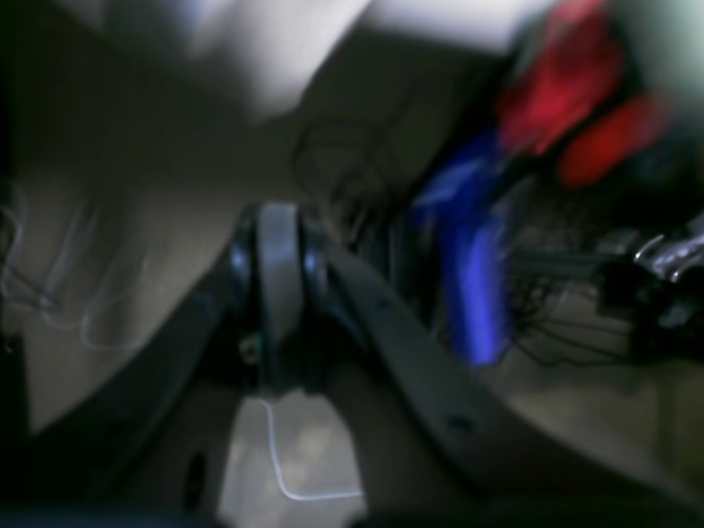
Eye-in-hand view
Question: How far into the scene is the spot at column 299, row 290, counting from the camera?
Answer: 9.5 cm.

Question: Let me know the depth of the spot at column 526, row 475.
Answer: 5.3 cm.

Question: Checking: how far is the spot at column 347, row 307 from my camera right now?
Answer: 8.5 cm.

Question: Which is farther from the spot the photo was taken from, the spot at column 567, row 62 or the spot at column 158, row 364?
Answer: The spot at column 567, row 62.

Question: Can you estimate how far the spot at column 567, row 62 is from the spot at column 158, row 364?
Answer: 22.6 cm.

